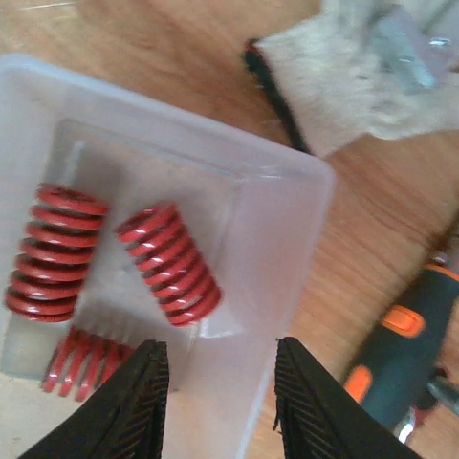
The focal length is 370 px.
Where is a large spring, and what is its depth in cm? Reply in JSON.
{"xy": [85, 359], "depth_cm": 16.2}
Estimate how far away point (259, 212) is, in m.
0.165
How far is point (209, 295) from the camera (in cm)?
16.7
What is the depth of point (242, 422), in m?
0.139
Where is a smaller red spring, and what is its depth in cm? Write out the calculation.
Position in the image: (170, 262)
Endpoints: (141, 211), (199, 319)
Span in pixels = √((199 - 141)² + (319 - 211)²) = 123 px
Physical span ≈ 5.5 cm
Distance from the camera = focal length · physical span / span in pixels = 370 · 5.5 / 123 = 16.5 cm
